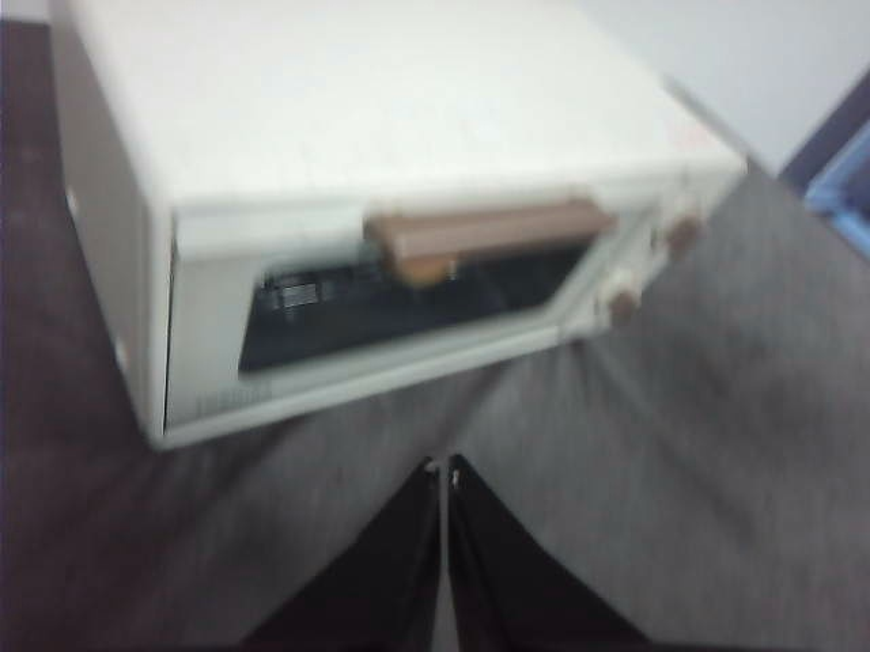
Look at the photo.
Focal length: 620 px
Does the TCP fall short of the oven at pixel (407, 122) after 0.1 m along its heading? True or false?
True.
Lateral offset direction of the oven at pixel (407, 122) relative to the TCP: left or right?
left
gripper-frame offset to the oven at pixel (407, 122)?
Left by 0.017 m, up by 0.060 m, forward by 0.181 m.
